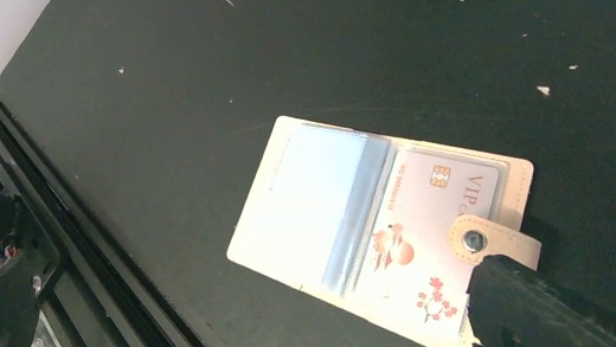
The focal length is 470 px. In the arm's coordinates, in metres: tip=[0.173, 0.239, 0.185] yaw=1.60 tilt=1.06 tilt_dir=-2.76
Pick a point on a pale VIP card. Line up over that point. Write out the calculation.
Pale VIP card: pixel (414, 281)
Going straight down, the gripper lands at: (439, 335)
Offset right in the image: about -0.007 m
Offset up in the image: about 0.026 m
Image right, in the arm's axes = (cos(yaw), sin(yaw)) = (cos(1.60), sin(1.60)) = (-0.029, 1.000)
Image up, in the arm's axes = (-sin(yaw), cos(yaw)) = (-1.000, -0.029)
Move = offset right * image right + offset up * image up = -0.007 * (-0.029, 1.000) + 0.026 * (-1.000, -0.029) = (-0.026, -0.008) m
Goal = tip + move = (0.173, 0.239) + (-0.026, -0.008) = (0.147, 0.231) m
Length of the move = sqrt((-0.026)^2 + (-0.008)^2) = 0.027 m
Lined up to begin with (within 0.02 m)? 0.027 >= 0.02, so no
